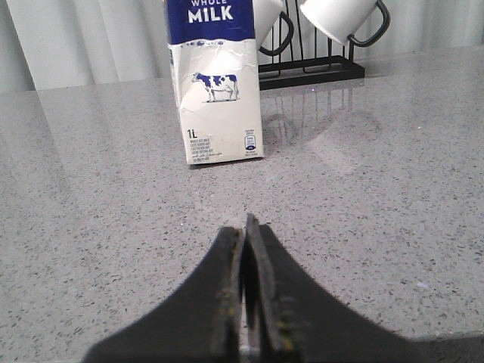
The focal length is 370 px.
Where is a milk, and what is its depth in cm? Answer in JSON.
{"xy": [210, 32], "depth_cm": 30.3}
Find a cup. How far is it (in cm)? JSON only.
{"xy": [338, 18], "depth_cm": 52.5}
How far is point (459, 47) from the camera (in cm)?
72.7
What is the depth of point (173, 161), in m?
0.374
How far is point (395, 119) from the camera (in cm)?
41.8
